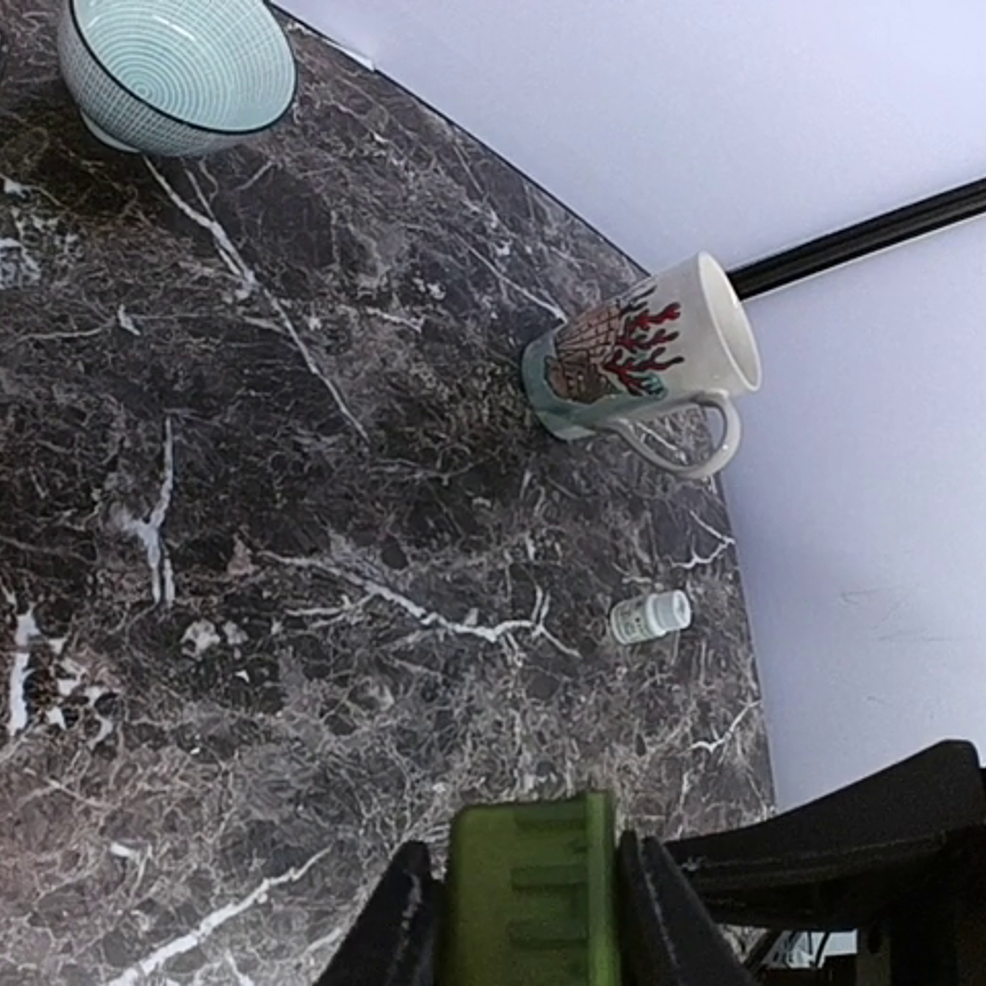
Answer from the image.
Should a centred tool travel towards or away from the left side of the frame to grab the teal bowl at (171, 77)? towards
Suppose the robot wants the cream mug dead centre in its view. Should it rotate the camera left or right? right
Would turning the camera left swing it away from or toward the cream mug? away from
